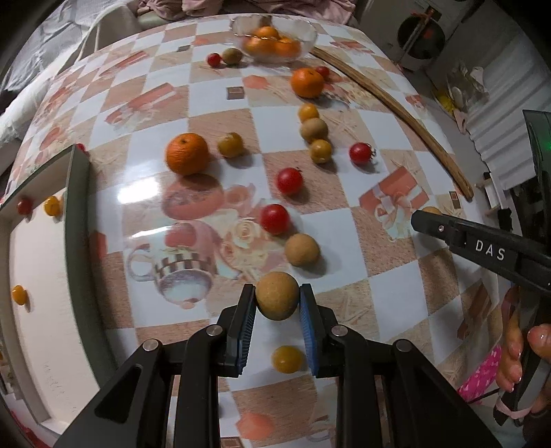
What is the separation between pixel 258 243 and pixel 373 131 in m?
0.190

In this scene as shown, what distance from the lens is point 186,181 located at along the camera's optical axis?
0.164 metres

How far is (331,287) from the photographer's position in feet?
0.526

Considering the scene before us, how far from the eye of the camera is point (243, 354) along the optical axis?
0.070 m

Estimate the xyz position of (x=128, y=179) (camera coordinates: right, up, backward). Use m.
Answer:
(-0.137, 0.051, -0.156)

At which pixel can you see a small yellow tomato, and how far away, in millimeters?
[288,359], 126 millimeters

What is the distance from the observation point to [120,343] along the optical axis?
0.122m

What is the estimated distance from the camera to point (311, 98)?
0.210 metres

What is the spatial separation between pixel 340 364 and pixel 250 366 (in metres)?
0.098

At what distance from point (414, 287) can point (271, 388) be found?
158mm

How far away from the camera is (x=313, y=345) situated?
7.1 cm

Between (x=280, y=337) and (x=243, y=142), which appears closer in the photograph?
(x=280, y=337)

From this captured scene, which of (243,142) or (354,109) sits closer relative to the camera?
(243,142)

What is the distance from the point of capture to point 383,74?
0.260 m

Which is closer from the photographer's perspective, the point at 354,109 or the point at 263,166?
the point at 263,166

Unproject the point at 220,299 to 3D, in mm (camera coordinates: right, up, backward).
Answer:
(-41, -47, -146)

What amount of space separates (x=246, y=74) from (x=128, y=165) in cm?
17.6

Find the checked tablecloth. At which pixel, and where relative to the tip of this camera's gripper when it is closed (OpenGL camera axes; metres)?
[214, 93], offset (-0.071, 0.194, -0.063)

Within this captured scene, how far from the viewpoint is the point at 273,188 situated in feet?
0.570
